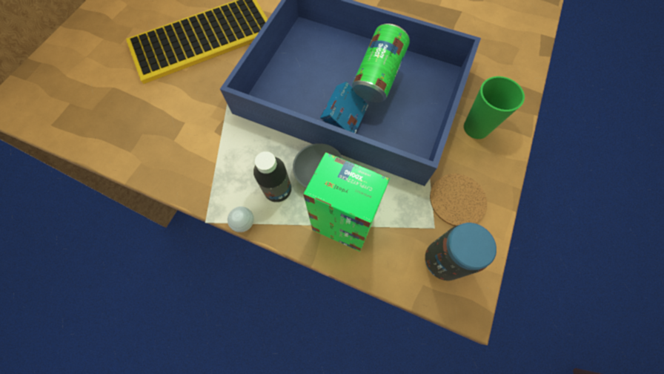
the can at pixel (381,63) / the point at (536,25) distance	45 cm
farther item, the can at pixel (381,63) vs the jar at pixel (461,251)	the can
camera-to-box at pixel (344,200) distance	38 cm
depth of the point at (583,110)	162 cm
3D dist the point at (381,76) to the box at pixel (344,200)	27 cm
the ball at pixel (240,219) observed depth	51 cm
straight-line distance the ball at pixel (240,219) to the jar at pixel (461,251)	33 cm
